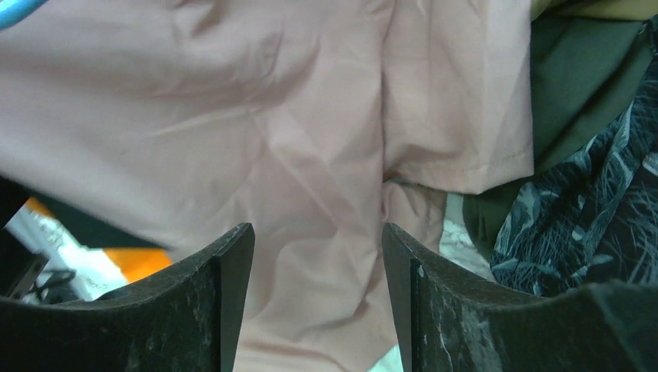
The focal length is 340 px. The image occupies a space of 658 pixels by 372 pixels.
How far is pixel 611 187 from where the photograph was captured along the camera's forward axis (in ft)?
0.771

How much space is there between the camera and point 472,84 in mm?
218

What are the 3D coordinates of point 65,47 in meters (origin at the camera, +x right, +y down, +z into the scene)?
(-0.127, -0.067, 0.159)

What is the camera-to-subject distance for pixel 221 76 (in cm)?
22.8

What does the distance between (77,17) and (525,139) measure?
0.835 feet

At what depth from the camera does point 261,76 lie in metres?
0.248

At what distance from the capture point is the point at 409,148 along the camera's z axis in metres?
0.295

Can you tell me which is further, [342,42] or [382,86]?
[382,86]

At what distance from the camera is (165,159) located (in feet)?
0.728

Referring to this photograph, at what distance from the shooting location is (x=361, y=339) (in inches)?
12.64

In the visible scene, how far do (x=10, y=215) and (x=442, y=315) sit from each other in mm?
246

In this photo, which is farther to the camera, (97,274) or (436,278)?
(97,274)

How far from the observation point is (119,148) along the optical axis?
0.654 ft

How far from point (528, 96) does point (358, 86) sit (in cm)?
12.8

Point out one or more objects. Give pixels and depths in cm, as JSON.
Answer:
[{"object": "olive shorts", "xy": [577, 86], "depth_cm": 24.2}]

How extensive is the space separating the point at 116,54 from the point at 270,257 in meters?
0.190

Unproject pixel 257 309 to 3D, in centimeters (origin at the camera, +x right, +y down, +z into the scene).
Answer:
(-7.2, 11.8, 32.5)

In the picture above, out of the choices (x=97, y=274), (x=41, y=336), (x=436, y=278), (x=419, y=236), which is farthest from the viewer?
(x=97, y=274)
